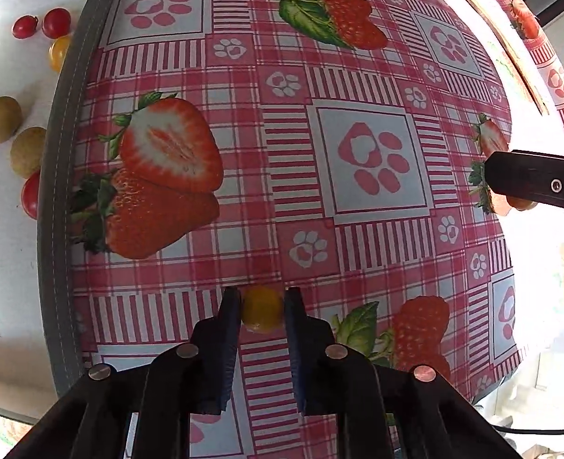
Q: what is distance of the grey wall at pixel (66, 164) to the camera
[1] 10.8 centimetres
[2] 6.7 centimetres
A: 1
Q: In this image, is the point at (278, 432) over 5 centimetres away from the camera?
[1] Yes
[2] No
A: 1
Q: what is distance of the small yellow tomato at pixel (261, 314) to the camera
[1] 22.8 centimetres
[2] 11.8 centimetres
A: 2
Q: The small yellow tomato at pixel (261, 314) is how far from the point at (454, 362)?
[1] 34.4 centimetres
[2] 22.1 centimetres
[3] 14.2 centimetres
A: 3
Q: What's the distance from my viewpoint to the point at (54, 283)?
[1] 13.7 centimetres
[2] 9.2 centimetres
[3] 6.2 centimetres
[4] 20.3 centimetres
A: 2
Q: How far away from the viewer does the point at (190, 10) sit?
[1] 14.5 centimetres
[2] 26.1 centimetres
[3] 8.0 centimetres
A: 1
